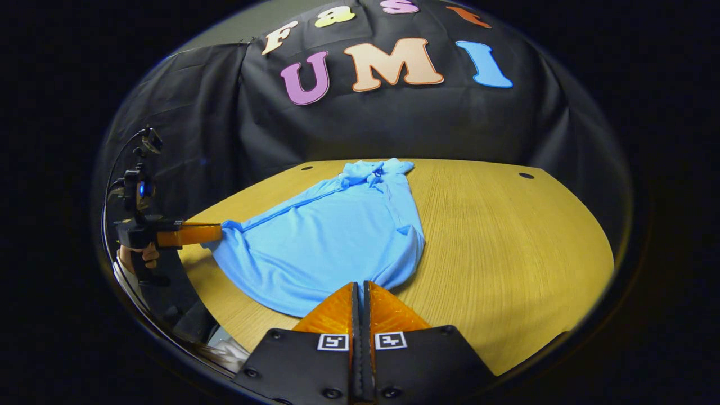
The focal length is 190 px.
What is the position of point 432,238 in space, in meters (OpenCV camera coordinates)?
(0.098, 0.047, 0.229)

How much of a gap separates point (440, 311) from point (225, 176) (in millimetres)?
1084

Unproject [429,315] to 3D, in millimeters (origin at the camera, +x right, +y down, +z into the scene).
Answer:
(63, 111, 128)

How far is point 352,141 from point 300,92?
39.0 cm

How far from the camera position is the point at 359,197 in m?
0.38

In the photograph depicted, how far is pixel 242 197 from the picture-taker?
1.668ft

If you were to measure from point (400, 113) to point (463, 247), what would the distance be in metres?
0.60

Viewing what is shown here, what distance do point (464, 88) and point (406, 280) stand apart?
0.70m

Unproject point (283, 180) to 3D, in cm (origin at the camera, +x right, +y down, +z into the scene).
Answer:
(-28.6, -11.4, 61.3)

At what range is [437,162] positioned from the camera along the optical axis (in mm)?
574

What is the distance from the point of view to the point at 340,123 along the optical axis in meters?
0.69

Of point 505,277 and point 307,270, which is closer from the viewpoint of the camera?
point 505,277

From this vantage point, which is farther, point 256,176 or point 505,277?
point 256,176

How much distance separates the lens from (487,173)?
42.3 cm

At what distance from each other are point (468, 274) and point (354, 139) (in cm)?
70.7

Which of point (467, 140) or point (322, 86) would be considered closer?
point (467, 140)

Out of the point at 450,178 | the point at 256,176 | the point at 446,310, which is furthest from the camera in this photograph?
the point at 256,176

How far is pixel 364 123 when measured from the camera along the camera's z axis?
658 millimetres

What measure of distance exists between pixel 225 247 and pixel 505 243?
419 millimetres

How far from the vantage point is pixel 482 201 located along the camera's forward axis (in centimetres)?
29.2

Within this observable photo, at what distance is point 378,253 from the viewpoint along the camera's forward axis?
0.725 feet

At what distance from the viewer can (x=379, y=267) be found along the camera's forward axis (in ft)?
0.65

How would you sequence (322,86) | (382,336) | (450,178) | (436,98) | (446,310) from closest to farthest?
(382,336) → (446,310) → (450,178) → (436,98) → (322,86)
